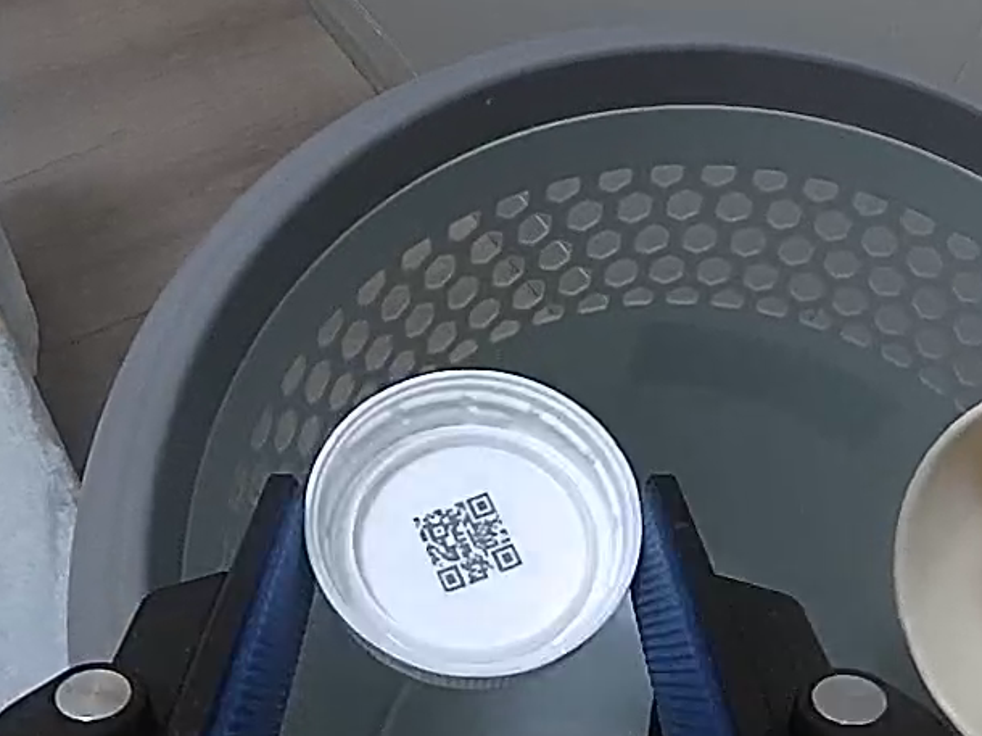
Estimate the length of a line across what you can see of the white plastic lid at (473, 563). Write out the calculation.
Real size ≈ 3.9 cm
Opposite edges: (473, 371), (473, 682)
Apparent size = 682 − 371 = 311 px
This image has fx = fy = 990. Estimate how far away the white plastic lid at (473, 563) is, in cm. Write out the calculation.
Distance from the camera = focal length × real size / apparent size = 990 × 3.9 / 311 = 12.4 cm
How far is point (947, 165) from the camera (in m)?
0.24
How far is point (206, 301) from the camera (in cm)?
17.0
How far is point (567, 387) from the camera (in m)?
0.30
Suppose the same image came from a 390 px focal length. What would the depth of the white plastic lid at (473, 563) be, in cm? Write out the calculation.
Distance from the camera = focal length × real size / apparent size = 390 × 3.9 / 311 = 4.9 cm
